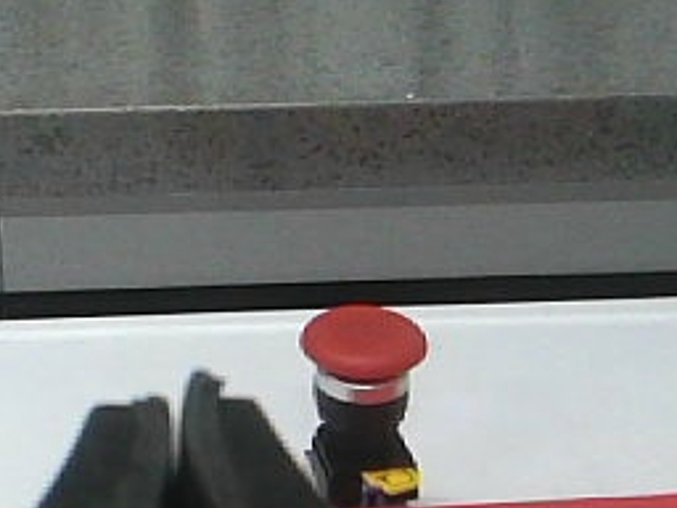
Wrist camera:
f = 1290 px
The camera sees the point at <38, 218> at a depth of 55.5 centimeters.
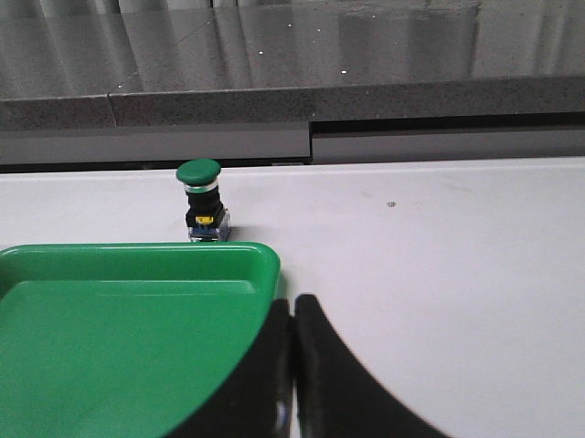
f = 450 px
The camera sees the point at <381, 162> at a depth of 54.1 centimeters.
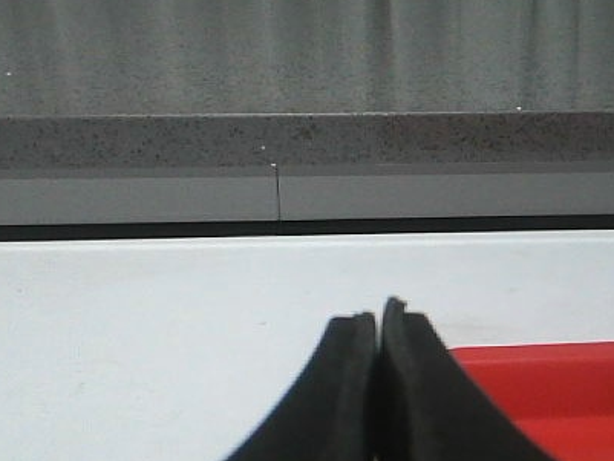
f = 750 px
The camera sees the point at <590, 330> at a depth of 44.9 centimeters.
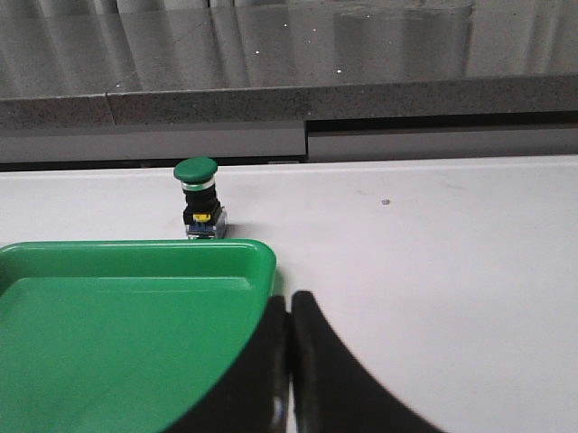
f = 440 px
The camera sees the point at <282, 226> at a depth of 43.4 centimeters.
